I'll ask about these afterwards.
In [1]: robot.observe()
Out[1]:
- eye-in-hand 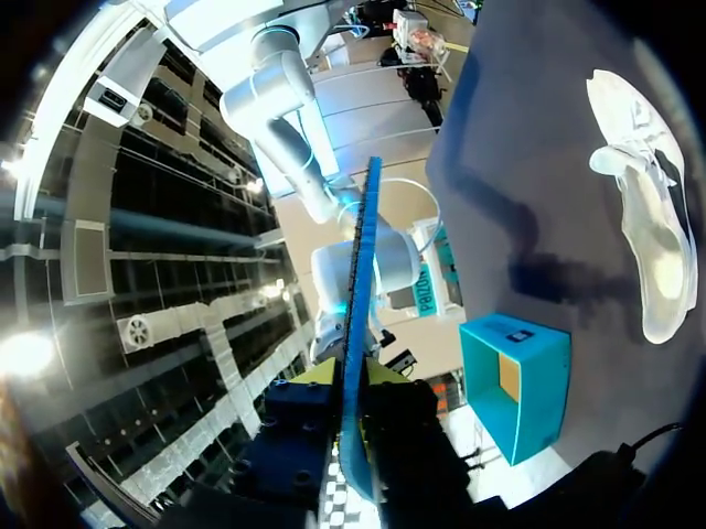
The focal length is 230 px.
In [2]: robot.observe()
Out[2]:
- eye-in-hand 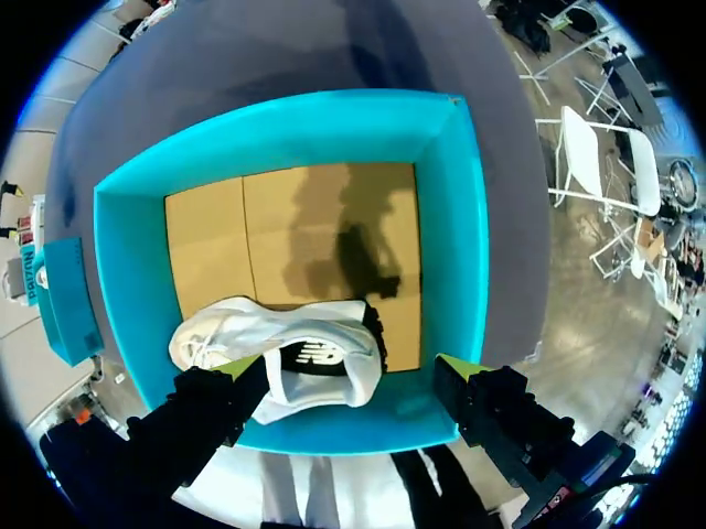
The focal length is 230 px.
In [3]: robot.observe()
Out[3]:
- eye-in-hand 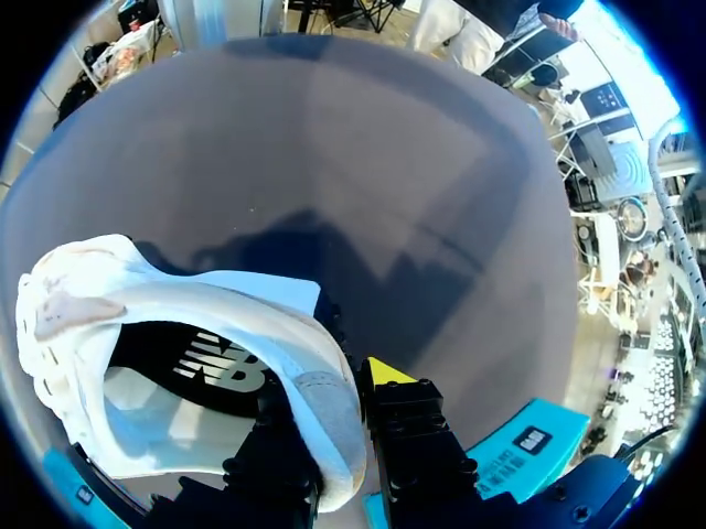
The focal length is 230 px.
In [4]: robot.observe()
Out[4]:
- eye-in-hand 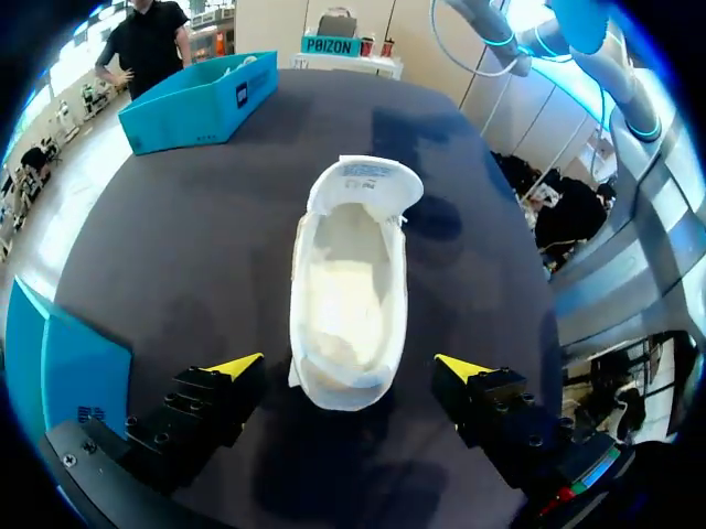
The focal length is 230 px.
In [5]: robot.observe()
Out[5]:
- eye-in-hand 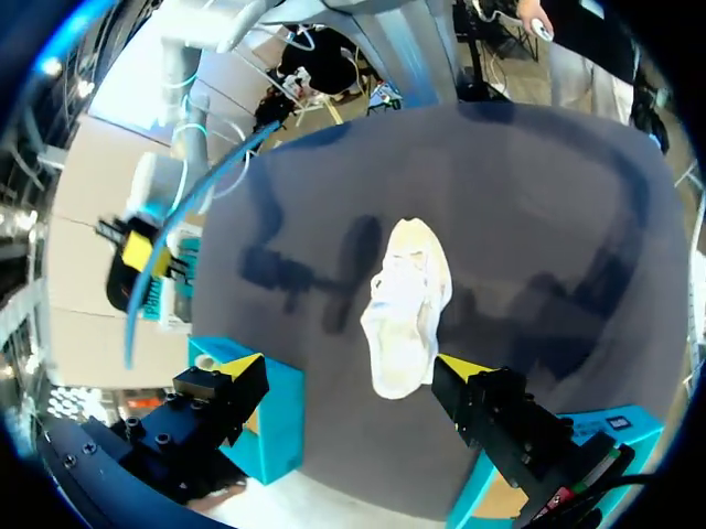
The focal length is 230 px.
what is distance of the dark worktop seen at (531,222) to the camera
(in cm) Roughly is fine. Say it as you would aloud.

Thirty-one centimetres.

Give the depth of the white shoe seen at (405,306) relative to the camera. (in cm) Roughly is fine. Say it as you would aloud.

Twenty-six centimetres.

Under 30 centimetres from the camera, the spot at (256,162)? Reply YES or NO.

NO.

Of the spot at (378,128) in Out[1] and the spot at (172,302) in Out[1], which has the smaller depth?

The spot at (378,128) in Out[1].

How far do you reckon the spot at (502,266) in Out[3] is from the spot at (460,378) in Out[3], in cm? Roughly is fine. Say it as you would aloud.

Fifteen centimetres.

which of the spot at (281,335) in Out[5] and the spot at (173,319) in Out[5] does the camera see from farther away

The spot at (173,319) in Out[5].

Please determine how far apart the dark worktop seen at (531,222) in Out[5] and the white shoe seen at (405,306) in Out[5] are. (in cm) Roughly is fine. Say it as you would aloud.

Twenty-eight centimetres.

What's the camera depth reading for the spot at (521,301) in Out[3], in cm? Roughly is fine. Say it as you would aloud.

Twenty-seven centimetres.

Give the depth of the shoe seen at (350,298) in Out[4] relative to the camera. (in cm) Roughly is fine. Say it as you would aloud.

Twenty-five centimetres.

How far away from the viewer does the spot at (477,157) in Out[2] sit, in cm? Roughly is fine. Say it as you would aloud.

Thirteen centimetres.

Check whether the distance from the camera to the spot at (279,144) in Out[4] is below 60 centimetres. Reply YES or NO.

YES.

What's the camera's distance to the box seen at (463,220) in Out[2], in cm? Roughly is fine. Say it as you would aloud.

Fifteen centimetres.

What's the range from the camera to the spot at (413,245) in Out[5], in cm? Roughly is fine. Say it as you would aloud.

Thirty-five centimetres.

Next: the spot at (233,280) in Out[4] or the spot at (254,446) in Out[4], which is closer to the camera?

The spot at (254,446) in Out[4].

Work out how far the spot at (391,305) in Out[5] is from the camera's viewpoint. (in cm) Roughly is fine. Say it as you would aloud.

Twenty-six centimetres.

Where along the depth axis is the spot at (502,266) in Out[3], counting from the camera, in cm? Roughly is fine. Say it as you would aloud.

Twenty-six centimetres.

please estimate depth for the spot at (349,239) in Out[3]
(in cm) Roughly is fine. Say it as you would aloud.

Twenty centimetres.

